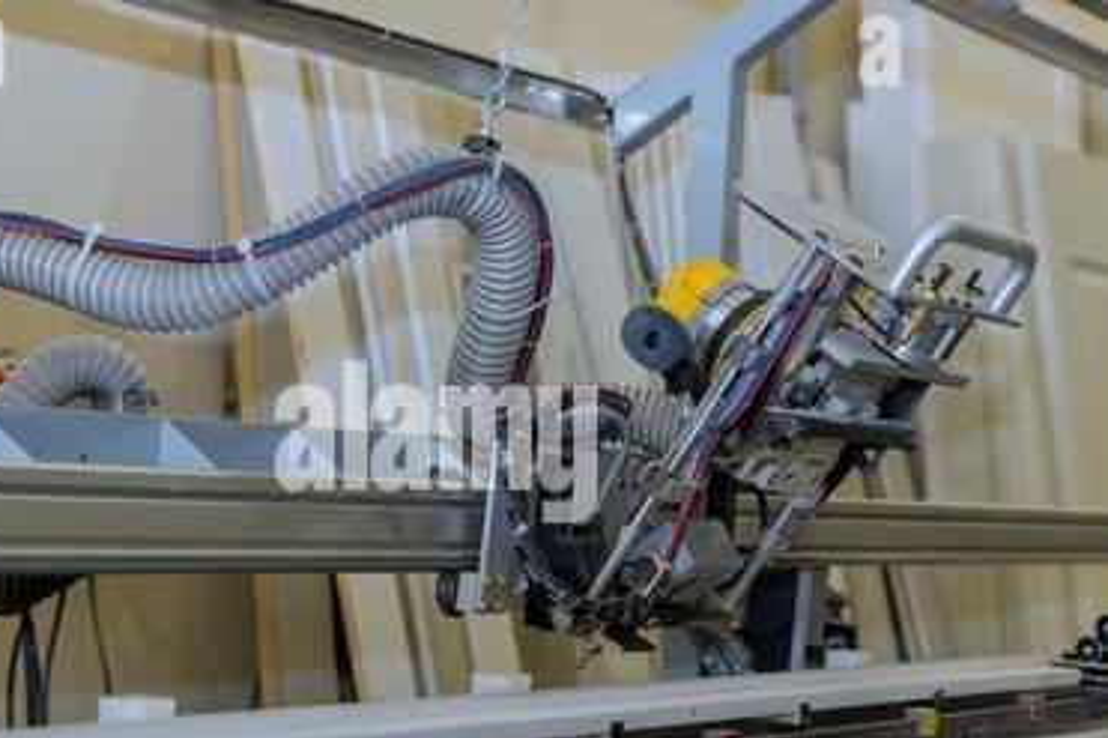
estimated width of the yellow electric motor (centimetres) ... 10
true distance the red wire near (234, 258) to the yellow electric motor near (709, 306) (centimetres) ... 51
distance the metal handle near (972, 240) to the silver flexible ducting near (225, 282) (centimetres) ... 80
